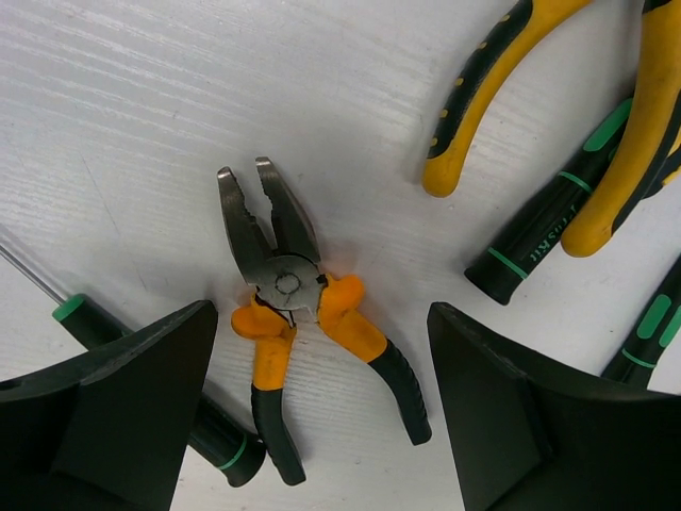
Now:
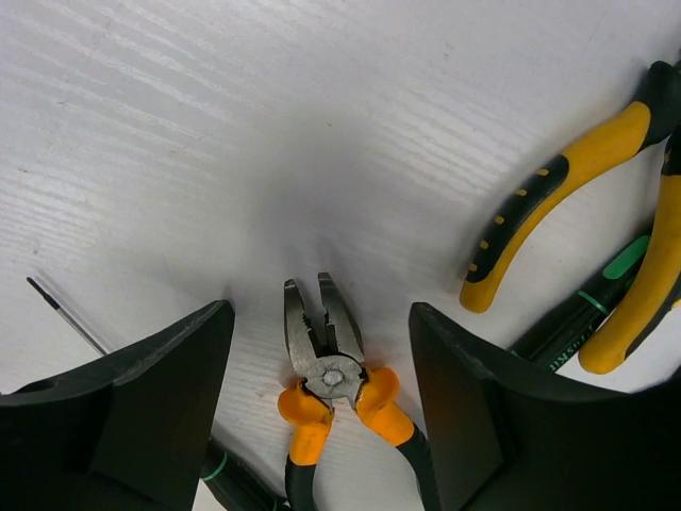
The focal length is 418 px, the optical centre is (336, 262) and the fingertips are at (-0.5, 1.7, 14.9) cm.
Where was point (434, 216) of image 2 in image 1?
[385, 87]
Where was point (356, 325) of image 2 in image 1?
[308, 223]
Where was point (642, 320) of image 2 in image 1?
[629, 186]
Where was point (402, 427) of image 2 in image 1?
[373, 340]
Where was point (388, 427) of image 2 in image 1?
[357, 339]
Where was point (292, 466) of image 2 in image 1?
[256, 393]
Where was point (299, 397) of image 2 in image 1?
[254, 311]
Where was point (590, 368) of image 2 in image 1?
[574, 251]
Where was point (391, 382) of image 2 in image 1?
[354, 287]
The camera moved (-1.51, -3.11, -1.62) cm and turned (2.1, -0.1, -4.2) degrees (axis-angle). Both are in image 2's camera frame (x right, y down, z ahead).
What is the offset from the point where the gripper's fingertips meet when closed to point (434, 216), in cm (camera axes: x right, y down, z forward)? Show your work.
Same point in image 1: (385, 87)
Lens distortion: small
Corrected for the turn = (385, 87) rotated by (-2.1, 0.1, 4.2) degrees = (397, 109)
Disparity in y = 109 - 216 = -107 px
Pixels from centre = 109 - 262 = -153 px
Depth = (focal length * move down - pixels from centre * move ahead) / disparity = (418 * (-3.11) - (-153) * (-1.62)) / (-107) = (-1299.98 - 247.86) / (-107) = -1547.84 / (-107) = 14.5 cm
Right of the camera = (x - centre x) * depth / focal length = (434 - 336) * 14.5 / 418 = 3.4 cm
Down from the camera = (y - centre y) * depth / focal length = (216 - 262) * 14.5 / 418 = -1.6 cm
Offset = (right, down, depth) - fingertips = (3.4, -1.6, 14.5) - (-0.5, 1.7, 14.9) = (3.9, -3.3, -0.4) cm
Between the fingers? no
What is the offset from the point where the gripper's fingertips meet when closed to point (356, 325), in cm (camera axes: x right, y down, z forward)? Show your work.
Same point in image 1: (308, 223)
Lens distortion: small
Corrected for the turn = (308, 223) rotated by (-2.1, 0.1, 4.2) degrees = (311, 236)
Disparity in y = 236 - 325 = -89 px
Pixels from centre = 236 - 262 = -26 px
Depth = (focal length * move down - pixels from centre * move ahead) / disparity = (418 * (-3.11) - (-26) * (-1.62)) / (-89) = (-1299.98 - 42.12) / (-89) = -1342.1 / (-89) = 15.1 cm
Right of the camera = (x - centre x) * depth / focal length = (356 - 336) * 15.1 / 418 = 0.7 cm
Down from the camera = (y - centre y) * depth / focal length = (325 - 262) * 15.1 / 418 = 2.3 cm
Offset = (right, down, depth) - fingertips = (0.7, 2.3, 15.1) - (-0.5, 1.7, 14.9) = (1.2, 0.6, 0.2) cm
Between the fingers? yes
